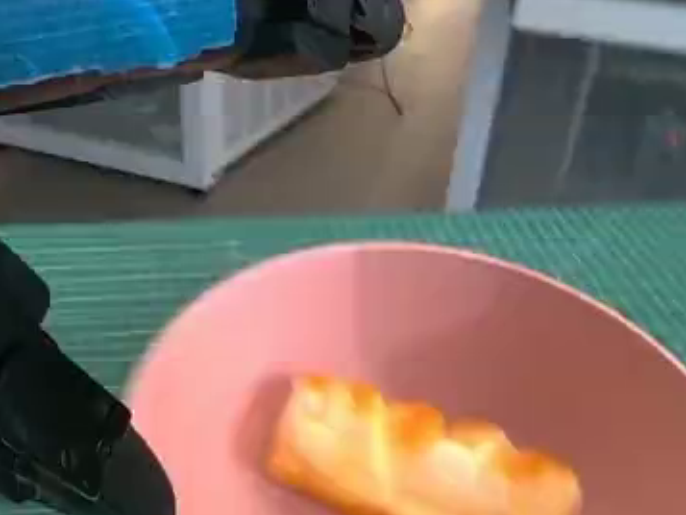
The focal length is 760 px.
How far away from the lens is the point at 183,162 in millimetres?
1632

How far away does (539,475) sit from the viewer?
0.27 m

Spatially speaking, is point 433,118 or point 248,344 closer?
point 248,344

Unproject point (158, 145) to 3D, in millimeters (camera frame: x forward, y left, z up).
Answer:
(1636, 411, 250)

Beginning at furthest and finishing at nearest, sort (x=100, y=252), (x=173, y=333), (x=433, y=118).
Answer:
1. (x=433, y=118)
2. (x=100, y=252)
3. (x=173, y=333)

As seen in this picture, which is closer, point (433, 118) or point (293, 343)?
point (293, 343)

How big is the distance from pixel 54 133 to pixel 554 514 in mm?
1647

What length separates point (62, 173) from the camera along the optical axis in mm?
1668

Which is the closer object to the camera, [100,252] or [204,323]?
[204,323]

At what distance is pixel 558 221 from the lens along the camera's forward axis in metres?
0.53

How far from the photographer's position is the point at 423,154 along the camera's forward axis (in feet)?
6.06

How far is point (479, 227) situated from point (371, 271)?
0.22 metres

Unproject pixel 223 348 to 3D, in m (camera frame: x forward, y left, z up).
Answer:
(0.281, 0.044, -0.034)

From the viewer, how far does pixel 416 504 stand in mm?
266

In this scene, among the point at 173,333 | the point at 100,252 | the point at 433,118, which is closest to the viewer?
the point at 173,333

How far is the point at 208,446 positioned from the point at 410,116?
180.3cm

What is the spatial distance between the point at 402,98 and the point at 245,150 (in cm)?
55.3

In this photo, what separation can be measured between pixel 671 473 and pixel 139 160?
4.988 ft

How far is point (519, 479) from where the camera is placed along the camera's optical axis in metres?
0.27

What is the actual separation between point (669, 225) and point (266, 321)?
35.4cm

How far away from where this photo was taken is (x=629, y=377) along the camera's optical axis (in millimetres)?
296

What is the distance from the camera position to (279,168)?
1738mm

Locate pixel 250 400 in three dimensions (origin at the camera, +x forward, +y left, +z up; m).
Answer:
(0.293, 0.036, -0.054)
